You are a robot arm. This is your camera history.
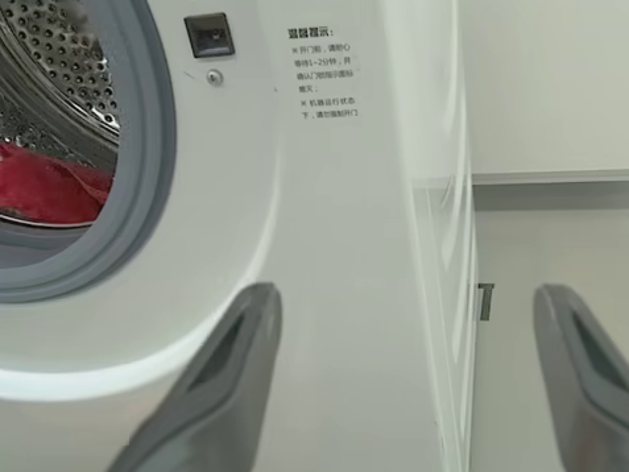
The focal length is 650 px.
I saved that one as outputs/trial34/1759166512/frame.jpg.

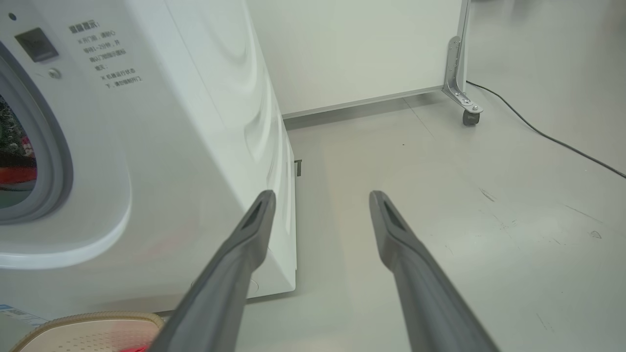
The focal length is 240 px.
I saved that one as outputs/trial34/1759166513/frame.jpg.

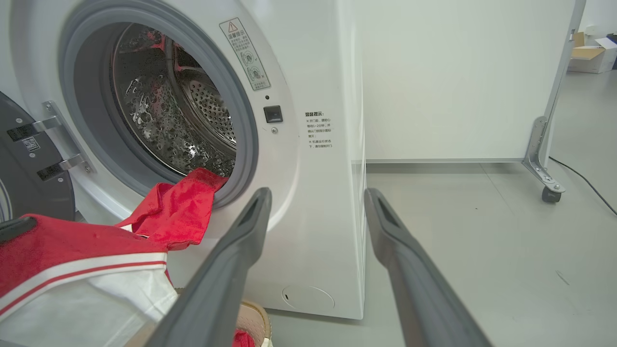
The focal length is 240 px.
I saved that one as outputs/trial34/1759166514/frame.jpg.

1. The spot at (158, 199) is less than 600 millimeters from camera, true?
Yes
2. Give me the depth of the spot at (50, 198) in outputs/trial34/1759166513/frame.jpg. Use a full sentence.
The spot at (50, 198) in outputs/trial34/1759166513/frame.jpg lies at roughly 275 millimeters from the camera.
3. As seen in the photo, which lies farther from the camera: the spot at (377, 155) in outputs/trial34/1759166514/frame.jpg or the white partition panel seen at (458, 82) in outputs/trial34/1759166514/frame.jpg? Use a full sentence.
From the camera's viewpoint, the farther of the spot at (377, 155) in outputs/trial34/1759166514/frame.jpg and the white partition panel seen at (458, 82) in outputs/trial34/1759166514/frame.jpg is the spot at (377, 155) in outputs/trial34/1759166514/frame.jpg.
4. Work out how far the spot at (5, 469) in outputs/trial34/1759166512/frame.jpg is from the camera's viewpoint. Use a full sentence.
Seen from the camera, the spot at (5, 469) in outputs/trial34/1759166512/frame.jpg lies at a depth of 563 millimeters.
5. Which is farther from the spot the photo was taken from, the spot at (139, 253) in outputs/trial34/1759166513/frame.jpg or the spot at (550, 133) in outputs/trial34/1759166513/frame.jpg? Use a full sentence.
Comparing the spot at (139, 253) in outputs/trial34/1759166513/frame.jpg with the spot at (550, 133) in outputs/trial34/1759166513/frame.jpg, the object at greater depth is the spot at (550, 133) in outputs/trial34/1759166513/frame.jpg.
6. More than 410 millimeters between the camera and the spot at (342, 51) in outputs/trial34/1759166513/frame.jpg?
Yes
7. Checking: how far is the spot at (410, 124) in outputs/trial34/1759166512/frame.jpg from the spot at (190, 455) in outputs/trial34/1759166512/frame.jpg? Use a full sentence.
The straight-line distance between the spot at (410, 124) in outputs/trial34/1759166512/frame.jpg and the spot at (190, 455) in outputs/trial34/1759166512/frame.jpg is 289 millimeters.
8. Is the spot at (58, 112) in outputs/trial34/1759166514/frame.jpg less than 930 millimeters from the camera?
Yes
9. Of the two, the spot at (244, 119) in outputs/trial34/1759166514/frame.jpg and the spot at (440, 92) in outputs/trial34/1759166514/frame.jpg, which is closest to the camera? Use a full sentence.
From the camera's viewpoint, the closer of the spot at (244, 119) in outputs/trial34/1759166514/frame.jpg and the spot at (440, 92) in outputs/trial34/1759166514/frame.jpg is the spot at (244, 119) in outputs/trial34/1759166514/frame.jpg.
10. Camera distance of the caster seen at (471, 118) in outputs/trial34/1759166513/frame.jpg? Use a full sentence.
The distance between the lens and the caster seen at (471, 118) in outputs/trial34/1759166513/frame.jpg is 753 millimeters.
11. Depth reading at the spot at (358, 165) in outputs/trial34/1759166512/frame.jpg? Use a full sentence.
In camera coordinates, the spot at (358, 165) in outputs/trial34/1759166512/frame.jpg has a depth of 346 millimeters.
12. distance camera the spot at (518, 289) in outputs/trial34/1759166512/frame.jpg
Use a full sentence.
Judging by eye, the spot at (518, 289) in outputs/trial34/1759166512/frame.jpg is 898 millimeters from the camera.
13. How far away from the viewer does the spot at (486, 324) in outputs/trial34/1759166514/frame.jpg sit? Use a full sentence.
The spot at (486, 324) in outputs/trial34/1759166514/frame.jpg sits 473 millimeters from the camera.
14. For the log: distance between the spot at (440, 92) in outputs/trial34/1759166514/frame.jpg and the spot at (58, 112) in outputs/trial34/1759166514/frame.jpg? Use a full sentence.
The distance separating the spot at (440, 92) in outputs/trial34/1759166514/frame.jpg and the spot at (58, 112) in outputs/trial34/1759166514/frame.jpg is roughly 998 millimeters.
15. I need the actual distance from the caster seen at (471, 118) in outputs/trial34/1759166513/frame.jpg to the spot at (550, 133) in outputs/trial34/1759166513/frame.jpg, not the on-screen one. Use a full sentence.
The real-world distance between the caster seen at (471, 118) in outputs/trial34/1759166513/frame.jpg and the spot at (550, 133) in outputs/trial34/1759166513/frame.jpg is approximately 218 millimeters.
